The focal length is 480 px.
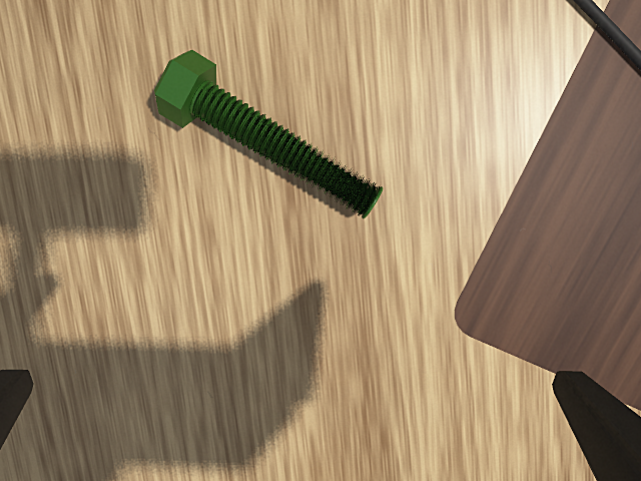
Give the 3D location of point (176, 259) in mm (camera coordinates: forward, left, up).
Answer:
(221, 65, -8)

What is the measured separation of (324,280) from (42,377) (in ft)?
0.47

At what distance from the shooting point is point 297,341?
22.5 centimetres

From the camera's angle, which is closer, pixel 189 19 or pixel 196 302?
pixel 189 19

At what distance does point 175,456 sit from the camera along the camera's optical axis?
23.9cm

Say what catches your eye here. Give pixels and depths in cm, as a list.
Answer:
- bolt [227, 114]: 19.1 cm

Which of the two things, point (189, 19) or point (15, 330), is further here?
point (15, 330)

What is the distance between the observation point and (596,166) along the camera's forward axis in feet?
0.67

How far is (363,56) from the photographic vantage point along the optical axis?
20.2 cm

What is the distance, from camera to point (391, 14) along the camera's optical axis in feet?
0.65

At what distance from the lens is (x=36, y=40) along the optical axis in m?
0.21

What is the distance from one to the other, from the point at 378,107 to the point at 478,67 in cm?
4.4

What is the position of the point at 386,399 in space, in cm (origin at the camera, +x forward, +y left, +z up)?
(22.8, -3.1, -7.5)

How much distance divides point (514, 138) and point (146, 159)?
0.521 ft

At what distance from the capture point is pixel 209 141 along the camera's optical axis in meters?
0.21

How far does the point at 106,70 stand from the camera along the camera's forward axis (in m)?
0.21

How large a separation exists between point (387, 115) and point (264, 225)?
0.07 m
